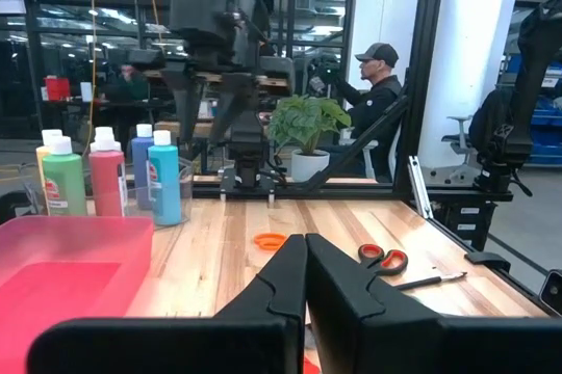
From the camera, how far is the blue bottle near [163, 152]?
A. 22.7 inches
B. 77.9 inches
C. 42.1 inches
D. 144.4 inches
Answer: A
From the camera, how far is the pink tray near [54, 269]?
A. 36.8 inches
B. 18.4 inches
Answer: B
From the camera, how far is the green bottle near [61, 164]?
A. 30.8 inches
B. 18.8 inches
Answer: B
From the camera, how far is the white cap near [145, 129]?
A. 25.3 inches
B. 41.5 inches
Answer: A
